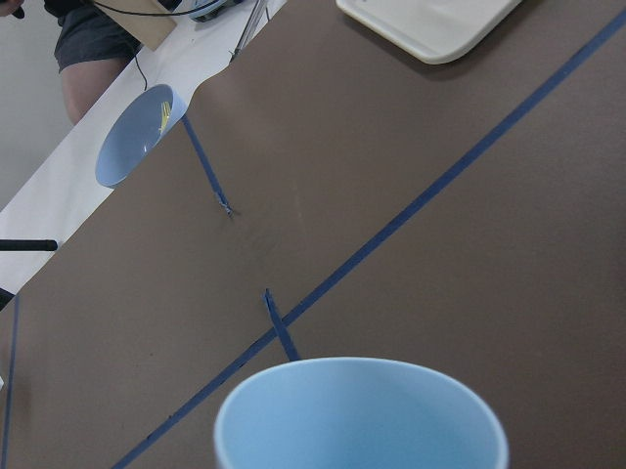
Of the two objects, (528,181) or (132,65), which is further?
(132,65)

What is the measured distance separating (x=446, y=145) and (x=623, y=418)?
0.217 m

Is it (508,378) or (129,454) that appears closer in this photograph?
(508,378)

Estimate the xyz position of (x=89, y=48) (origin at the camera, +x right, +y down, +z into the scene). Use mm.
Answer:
(-623, -526, 1262)

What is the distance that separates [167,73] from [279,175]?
26.87 inches

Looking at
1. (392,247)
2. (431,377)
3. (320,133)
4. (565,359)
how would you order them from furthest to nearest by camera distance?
(320,133) → (392,247) → (565,359) → (431,377)

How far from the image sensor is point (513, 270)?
286 millimetres

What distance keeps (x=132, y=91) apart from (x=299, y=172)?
0.821 metres

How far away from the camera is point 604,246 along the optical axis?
0.857 ft

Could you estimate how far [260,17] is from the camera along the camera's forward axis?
809mm

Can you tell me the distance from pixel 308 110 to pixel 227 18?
1.930 feet

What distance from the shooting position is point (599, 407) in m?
0.231

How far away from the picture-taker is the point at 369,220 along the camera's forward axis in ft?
1.219

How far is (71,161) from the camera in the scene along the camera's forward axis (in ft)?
3.713

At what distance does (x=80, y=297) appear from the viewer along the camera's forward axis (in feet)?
1.964

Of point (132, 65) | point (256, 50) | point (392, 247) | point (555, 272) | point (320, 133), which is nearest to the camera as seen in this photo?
point (555, 272)

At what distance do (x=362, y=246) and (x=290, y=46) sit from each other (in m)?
0.318

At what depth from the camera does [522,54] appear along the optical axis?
1.154 feet

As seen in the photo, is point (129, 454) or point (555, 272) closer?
point (555, 272)

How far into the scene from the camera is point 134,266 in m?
0.554

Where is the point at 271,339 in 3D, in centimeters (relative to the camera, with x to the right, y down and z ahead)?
(-3.5, 8.5, 37.7)

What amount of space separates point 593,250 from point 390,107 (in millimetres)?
215

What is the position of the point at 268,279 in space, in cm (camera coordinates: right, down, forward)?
(-4.1, 3.9, 40.9)
